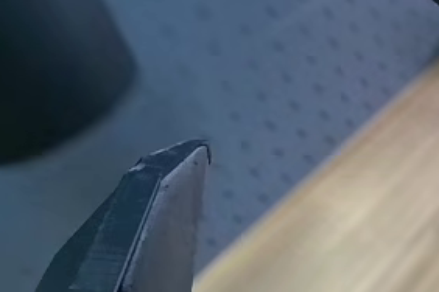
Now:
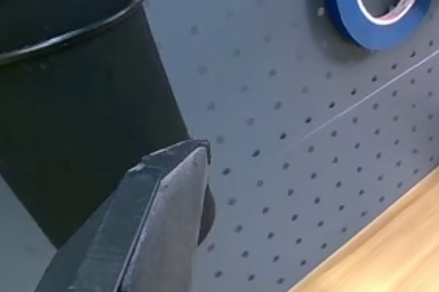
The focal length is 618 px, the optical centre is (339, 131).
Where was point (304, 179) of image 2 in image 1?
[273, 81]
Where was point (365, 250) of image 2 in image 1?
[351, 162]
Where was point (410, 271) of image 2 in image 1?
[401, 177]
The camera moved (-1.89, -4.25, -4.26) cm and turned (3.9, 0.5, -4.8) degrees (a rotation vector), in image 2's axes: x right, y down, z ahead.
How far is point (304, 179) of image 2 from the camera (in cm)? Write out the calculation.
In image 1: (273, 81)
Lens distortion: small
With the camera's turn undone = (273, 81) rotated by (-3.9, -0.5, 4.8) degrees = (270, 118)
Parallax in y = 118 - 179 = -61 px
Pixels from centre = 118 - 131 = -13 px
Depth = (focal length × move down - pixels from centre × move ahead) / parallax = (618 × (-4.25) - (-13) × (-4.26)) / (-61) = (-2626.5 - 55.38) / (-61) = -2681.88 / (-61) = 44.0 cm
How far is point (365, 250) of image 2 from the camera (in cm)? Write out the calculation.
In image 1: (351, 162)
Lens distortion: small
With the camera's turn undone = (351, 162) rotated by (-3.9, -0.5, 4.8) degrees = (341, 205)
Parallax in y = 205 - 250 = -45 px
Pixels from centre = 205 - 131 = 74 px
Depth = (focal length × move down - pixels from centre × move ahead) / parallax = (618 × (-4.25) - 74 × (-4.26)) / (-45) = (-2626.5 - (-315.24)) / (-45) = -2311.26 / (-45) = 51.4 cm
